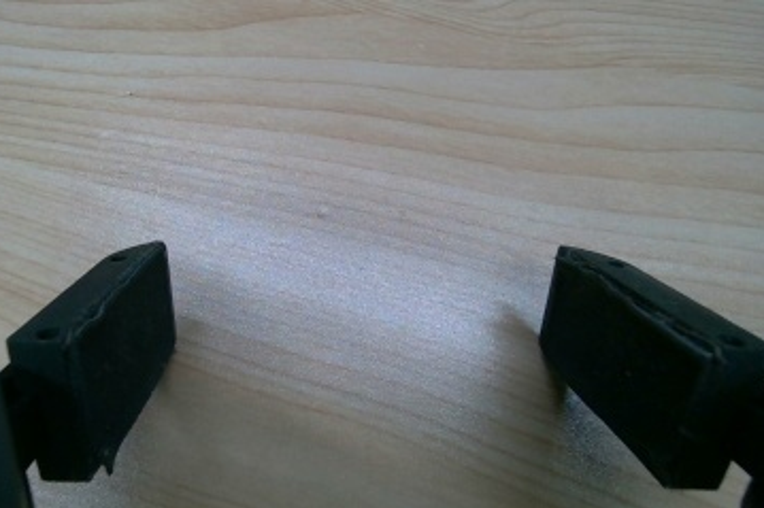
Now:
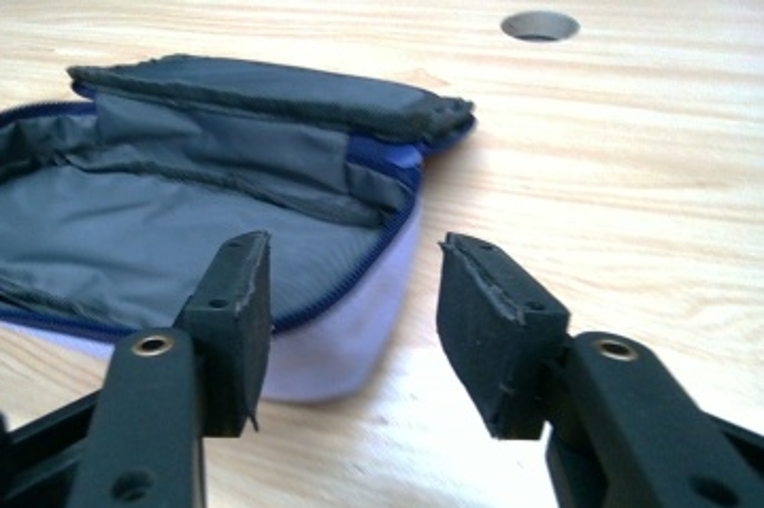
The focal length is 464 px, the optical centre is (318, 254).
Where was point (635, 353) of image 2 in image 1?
on the gripper
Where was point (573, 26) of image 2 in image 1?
out of view
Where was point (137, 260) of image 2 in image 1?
out of view
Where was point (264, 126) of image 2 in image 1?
out of view
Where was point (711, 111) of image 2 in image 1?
out of view
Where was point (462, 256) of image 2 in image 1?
on the gripper
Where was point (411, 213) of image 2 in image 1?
out of view
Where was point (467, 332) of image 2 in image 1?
on the gripper
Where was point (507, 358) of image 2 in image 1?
on the gripper
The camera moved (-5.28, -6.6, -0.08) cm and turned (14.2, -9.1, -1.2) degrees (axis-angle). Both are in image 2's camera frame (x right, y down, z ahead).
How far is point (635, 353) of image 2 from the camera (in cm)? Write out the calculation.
Same point in image 1: it moves with the camera, so can't triangulate
Depth ≈ 6.8 cm
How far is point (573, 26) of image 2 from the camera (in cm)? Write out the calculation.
Same point in image 1: out of view, so can't triangulate
Depth ≈ 31.2 cm
